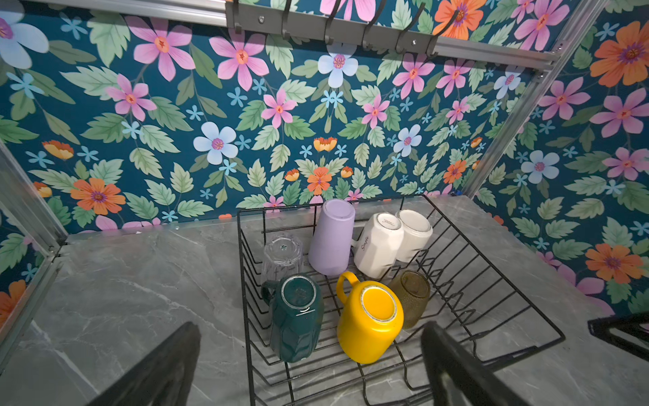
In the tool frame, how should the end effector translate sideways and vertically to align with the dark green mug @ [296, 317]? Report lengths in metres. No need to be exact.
left 0.02 m and down 0.16 m
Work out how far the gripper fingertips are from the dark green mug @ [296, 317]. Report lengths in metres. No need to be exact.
0.20 m
